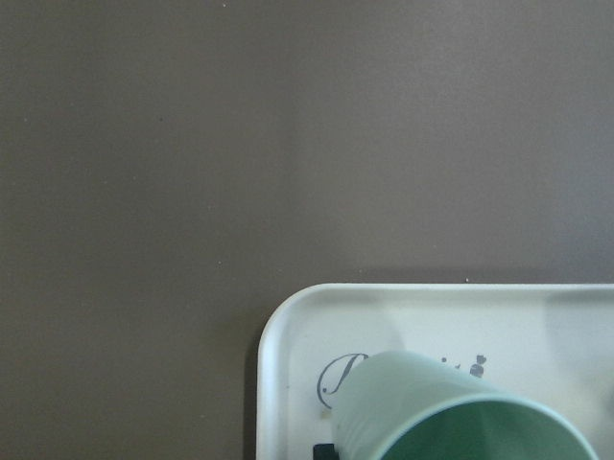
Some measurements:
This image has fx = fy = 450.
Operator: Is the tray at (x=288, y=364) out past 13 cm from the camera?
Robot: yes
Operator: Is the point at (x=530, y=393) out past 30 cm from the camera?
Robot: no
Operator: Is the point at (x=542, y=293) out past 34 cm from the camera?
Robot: no
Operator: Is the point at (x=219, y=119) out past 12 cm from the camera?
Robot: yes
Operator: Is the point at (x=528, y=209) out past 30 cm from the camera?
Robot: no
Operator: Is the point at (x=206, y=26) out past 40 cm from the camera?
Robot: no
